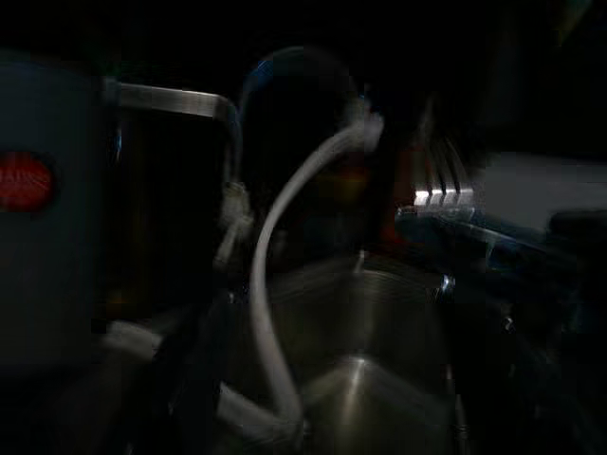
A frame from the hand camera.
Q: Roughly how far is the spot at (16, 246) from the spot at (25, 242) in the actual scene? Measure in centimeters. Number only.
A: 0.6
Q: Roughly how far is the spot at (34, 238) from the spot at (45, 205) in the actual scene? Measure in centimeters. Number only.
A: 2.7
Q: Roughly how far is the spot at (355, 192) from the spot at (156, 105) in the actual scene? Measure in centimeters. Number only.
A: 39.6
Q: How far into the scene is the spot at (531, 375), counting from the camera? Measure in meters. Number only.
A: 0.067
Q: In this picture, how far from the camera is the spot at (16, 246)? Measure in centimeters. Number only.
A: 28.1
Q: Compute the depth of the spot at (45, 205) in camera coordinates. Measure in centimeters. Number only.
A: 28.3
